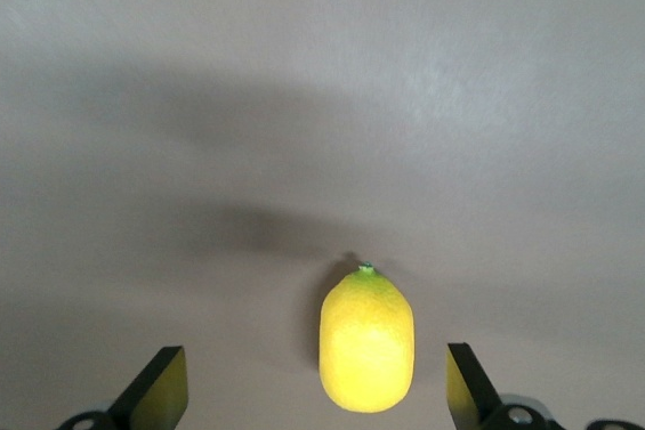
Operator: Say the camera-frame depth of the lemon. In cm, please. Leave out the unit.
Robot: 23.6
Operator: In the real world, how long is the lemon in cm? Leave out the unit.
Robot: 8.4
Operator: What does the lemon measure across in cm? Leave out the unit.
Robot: 5.4
